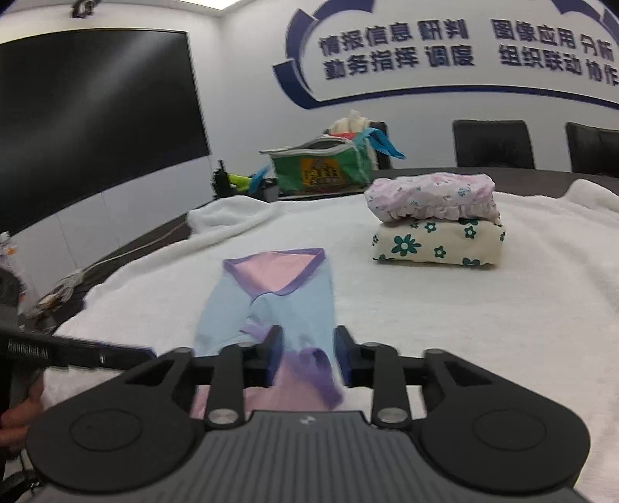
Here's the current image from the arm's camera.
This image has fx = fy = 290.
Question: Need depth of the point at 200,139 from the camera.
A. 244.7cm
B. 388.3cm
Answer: A. 244.7cm

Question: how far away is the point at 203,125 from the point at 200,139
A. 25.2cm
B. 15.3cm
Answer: B. 15.3cm

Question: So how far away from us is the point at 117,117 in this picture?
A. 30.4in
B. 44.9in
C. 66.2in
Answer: C. 66.2in

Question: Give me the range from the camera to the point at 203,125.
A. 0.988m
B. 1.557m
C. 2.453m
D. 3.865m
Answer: C. 2.453m

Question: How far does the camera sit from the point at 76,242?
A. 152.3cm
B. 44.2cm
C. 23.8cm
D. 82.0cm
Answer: A. 152.3cm

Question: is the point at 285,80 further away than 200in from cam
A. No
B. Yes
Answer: A. No

